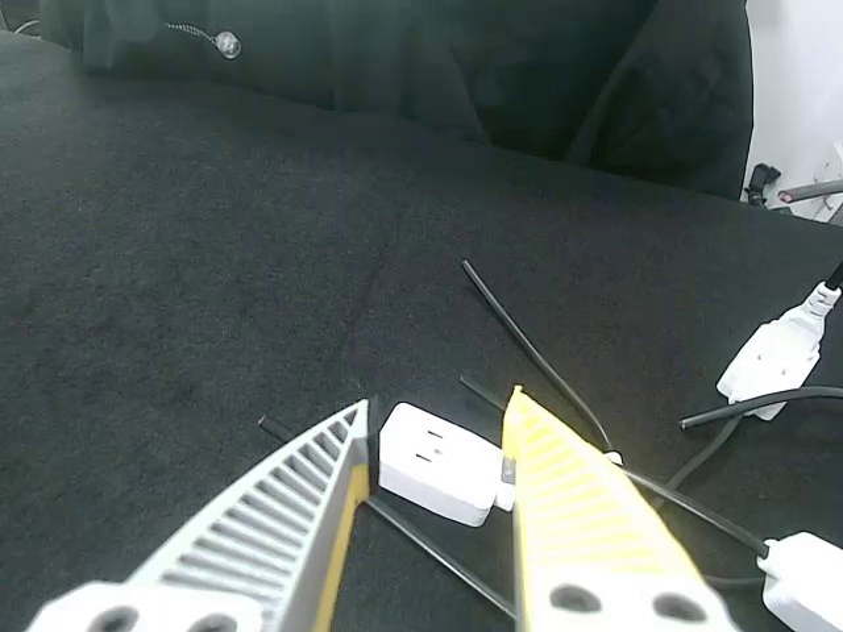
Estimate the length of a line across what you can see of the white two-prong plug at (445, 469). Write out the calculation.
Physical span ~ 3.3 cm
Edges: (427, 509), (465, 429)
Span in pixels = sqrt((465 - 427)**2 + (509 - 429)**2) = 89 px
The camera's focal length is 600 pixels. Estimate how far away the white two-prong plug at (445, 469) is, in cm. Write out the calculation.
Depth = focal length * physical span / span in pixels = 600 * 3.3 / 89 = 22.2 cm
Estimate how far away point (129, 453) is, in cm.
23.2
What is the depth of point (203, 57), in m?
0.435
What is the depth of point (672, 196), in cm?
41.5
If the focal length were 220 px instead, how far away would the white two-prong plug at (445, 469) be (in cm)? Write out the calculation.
Depth = focal length * physical span / span in pixels = 220 * 3.3 / 89 = 8.2 cm
